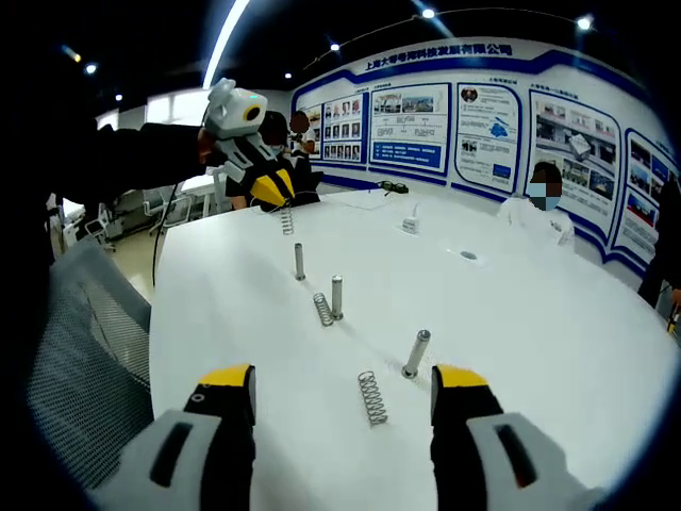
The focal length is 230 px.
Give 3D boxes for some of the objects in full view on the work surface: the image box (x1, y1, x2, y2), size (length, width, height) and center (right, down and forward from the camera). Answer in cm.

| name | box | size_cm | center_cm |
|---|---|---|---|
| metal pin | [402, 330, 431, 379] | [1.3, 0.8, 5.7] | [6.8, 9.2, 18.0] |

